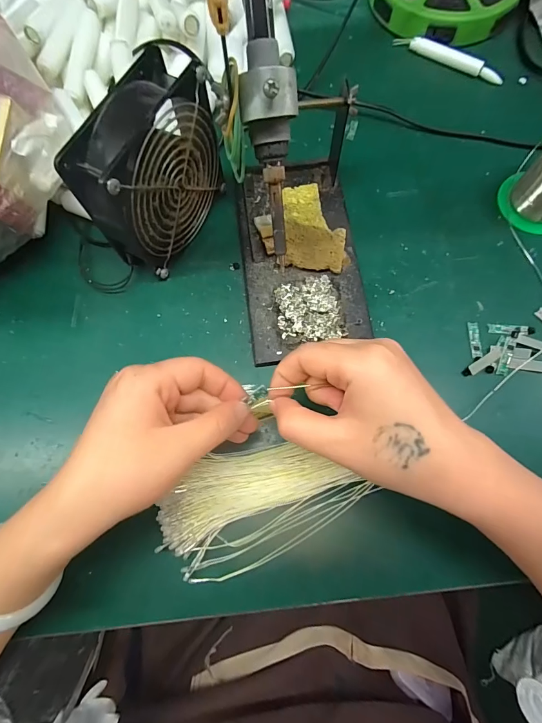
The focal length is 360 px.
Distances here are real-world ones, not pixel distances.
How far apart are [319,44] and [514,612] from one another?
0.646 m

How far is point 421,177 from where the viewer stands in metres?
0.348

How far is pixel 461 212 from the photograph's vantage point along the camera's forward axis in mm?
339

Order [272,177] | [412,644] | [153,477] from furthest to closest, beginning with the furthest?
1. [412,644]
2. [272,177]
3. [153,477]

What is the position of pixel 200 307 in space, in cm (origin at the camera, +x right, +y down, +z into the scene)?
(-6.3, -4.8, 31.8)

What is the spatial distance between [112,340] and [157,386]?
0.148 m

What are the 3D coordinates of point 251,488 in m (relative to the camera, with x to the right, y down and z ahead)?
(-0.015, 0.095, 0.269)

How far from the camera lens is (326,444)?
0.636 feet

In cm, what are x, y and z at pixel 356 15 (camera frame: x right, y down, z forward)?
(9.3, -37.7, 39.1)

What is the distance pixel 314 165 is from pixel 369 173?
0.055m

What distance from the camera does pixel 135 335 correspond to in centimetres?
31.6

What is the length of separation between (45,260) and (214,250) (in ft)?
0.503

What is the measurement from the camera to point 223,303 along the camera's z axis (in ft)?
1.049

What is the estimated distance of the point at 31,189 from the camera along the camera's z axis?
281mm

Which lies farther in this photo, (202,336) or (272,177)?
(202,336)

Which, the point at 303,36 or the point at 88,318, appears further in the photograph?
the point at 303,36

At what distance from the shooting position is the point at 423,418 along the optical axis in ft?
0.585

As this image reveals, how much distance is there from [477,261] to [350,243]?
0.115 m

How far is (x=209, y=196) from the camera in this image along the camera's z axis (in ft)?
1.060

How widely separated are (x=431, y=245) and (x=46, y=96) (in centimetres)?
34.4

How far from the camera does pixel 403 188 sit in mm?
346

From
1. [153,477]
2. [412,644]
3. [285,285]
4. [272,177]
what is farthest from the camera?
[412,644]
